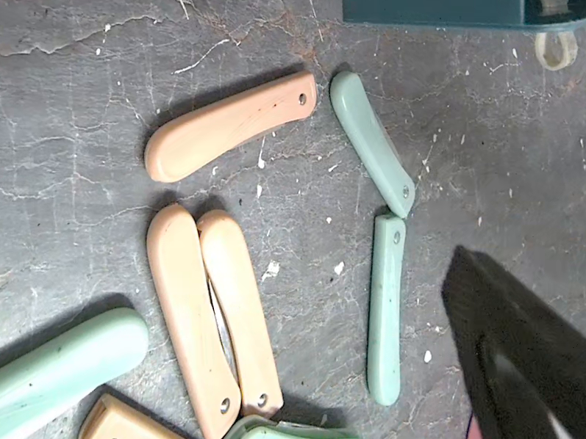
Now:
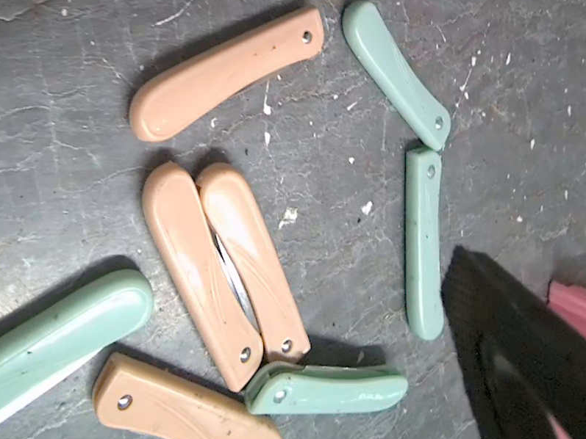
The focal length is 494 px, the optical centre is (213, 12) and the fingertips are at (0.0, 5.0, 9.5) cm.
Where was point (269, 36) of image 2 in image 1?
[271, 94]
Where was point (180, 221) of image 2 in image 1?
[179, 262]
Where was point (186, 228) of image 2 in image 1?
[184, 270]
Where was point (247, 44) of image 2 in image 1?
[252, 99]
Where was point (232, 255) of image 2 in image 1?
[222, 302]
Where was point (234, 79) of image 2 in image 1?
[238, 131]
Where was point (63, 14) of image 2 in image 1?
[97, 53]
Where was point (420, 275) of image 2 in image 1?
[381, 339]
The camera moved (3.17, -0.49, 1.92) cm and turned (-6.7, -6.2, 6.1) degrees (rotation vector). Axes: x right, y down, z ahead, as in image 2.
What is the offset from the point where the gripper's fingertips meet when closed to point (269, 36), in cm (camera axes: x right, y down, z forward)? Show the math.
Match in image 1: (271, 94)
Lens distortion: small
Corrected for the turn = (271, 94) rotated by (6.7, 6.2, -6.1) degrees = (330, 27)
Disparity in x = 330 - 269 = 61 px
Pixels from centre = 330 - 213 = 117 px
Depth = (focal length * move right - pixels from centre * move ahead) / disparity = (494 * 3.17 - 117 * 1.92) / 61 = (1565.98 - 224.64) / 61 = 1341.34 / 61 = 22.0 cm
Right of the camera = (x - centre x) * depth / focal length = (269 - 213) * 22.0 / 494 = 2.5 cm
Down from the camera = (y - centre y) * depth / focal length = (36 - 12) * 22.0 / 494 = 1.1 cm
Offset = (right, down, depth) - fingertips = (2.5, 1.1, 22.0) - (0.0, 5.0, 9.5) = (2.5, -3.9, 12.5) cm
Between the fingers? no
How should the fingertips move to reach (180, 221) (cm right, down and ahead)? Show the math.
Match in image 1: (179, 262)
Lens distortion: small
Corrected for the turn = (179, 262) rotated by (6.7, 6.2, -6.1) degrees = (255, 193)
Disparity in x = 255 - 180 = 75 px
Pixels from centre = 255 - 213 = 42 px
Depth = (focal length * move right - pixels from centre * move ahead) / disparity = (494 * 3.17 - 42 * 1.92) / 75 = (1565.98 - 80.64) / 75 = 1485.34 / 75 = 19.8 cm
Right of the camera ~ -1.3 cm
Down from the camera ~ 7.9 cm
Offset = (right, down, depth) - fingertips = (-1.3, 7.9, 19.8) - (0.0, 5.0, 9.5) = (-1.3, 2.9, 10.3) cm
Between the fingers? no
